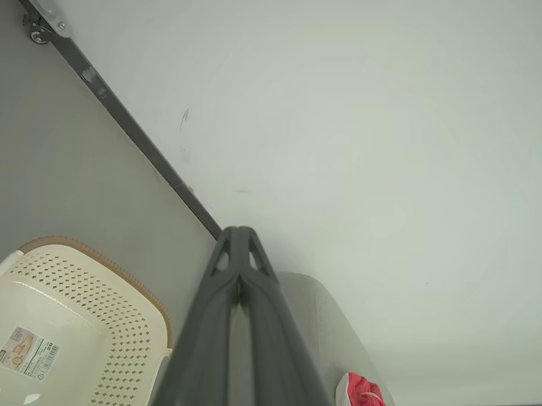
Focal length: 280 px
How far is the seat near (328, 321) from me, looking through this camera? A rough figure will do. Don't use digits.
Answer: seventy centimetres
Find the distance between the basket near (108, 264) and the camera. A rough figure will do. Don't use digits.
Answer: forty centimetres
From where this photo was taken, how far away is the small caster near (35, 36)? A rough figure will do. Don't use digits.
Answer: fifty-seven centimetres
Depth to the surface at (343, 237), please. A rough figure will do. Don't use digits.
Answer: ninety-four centimetres
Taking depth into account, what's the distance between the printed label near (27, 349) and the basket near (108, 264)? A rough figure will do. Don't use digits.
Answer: twenty centimetres
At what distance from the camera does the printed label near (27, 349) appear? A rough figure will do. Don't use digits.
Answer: thirty-eight centimetres
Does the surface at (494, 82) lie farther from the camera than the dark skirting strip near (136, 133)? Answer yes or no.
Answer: no
